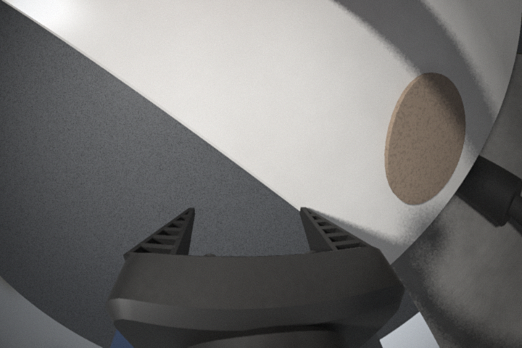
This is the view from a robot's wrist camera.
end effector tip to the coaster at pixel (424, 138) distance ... 0.134 m
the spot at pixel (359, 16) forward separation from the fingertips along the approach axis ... 0.005 m
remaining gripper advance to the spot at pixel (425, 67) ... 0.005 m
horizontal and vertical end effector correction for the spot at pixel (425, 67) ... 0.119 m to the right, then 0.101 m up
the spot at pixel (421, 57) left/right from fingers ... 0.115 m to the right
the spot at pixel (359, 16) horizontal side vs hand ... Right
